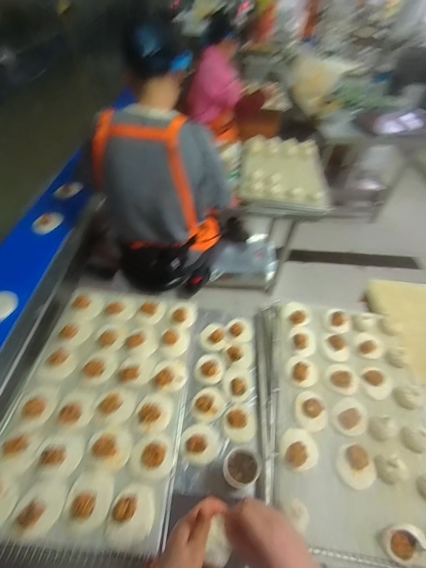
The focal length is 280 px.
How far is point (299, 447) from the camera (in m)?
0.618
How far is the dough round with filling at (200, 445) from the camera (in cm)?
67.0
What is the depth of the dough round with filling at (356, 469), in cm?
61.7
